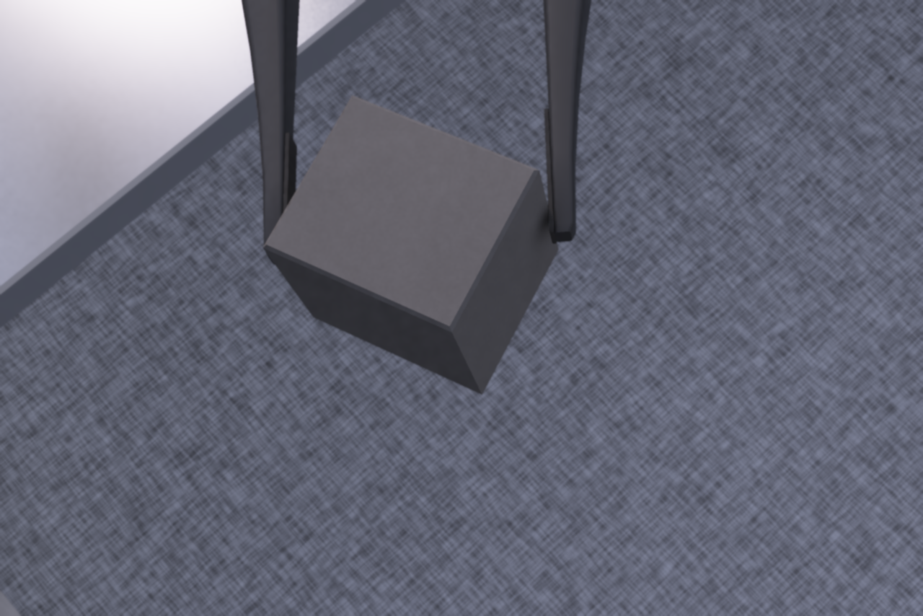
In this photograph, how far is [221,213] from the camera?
4.273 ft

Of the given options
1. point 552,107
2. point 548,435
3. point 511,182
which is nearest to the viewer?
point 511,182

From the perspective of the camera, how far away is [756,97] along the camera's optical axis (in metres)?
1.334

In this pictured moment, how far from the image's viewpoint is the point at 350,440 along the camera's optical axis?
4.073 feet

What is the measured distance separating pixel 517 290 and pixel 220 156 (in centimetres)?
106.7

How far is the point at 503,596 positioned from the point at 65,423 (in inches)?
16.05

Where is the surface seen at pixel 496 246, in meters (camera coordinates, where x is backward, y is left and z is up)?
(-0.263, -0.006, 0.011)

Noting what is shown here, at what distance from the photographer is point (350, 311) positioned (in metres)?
0.283

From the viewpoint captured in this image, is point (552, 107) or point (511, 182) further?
point (552, 107)

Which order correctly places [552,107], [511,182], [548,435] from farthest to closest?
[548,435], [552,107], [511,182]

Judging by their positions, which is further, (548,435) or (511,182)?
(548,435)

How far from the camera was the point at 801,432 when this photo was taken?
1242 millimetres

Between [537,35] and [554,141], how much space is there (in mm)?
1092

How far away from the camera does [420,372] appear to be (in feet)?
4.129

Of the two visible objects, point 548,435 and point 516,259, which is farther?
point 548,435

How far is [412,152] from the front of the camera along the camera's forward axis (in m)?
0.272

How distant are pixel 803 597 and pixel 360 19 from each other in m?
0.758

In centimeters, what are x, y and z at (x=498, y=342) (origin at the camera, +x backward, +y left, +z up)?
(-28.9, -0.7, -0.7)

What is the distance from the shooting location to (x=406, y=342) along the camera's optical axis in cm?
28.4

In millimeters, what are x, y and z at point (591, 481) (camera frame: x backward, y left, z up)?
(-1230, -112, -149)

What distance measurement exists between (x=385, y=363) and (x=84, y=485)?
279 mm

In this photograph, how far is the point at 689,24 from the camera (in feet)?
4.449

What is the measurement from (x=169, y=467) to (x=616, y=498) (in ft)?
1.267
